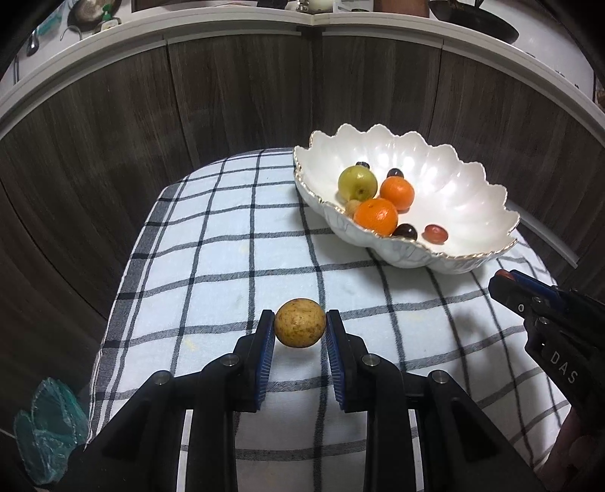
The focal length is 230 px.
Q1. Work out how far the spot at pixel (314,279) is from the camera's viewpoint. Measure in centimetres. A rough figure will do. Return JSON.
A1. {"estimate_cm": 22}

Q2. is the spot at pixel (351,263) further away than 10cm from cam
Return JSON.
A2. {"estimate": true}

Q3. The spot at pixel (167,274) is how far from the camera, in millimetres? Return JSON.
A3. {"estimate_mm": 216}

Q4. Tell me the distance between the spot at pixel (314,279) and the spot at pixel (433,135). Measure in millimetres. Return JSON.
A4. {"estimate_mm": 537}

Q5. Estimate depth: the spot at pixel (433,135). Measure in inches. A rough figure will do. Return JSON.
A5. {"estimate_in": 18}

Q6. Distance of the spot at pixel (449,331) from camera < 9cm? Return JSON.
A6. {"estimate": false}

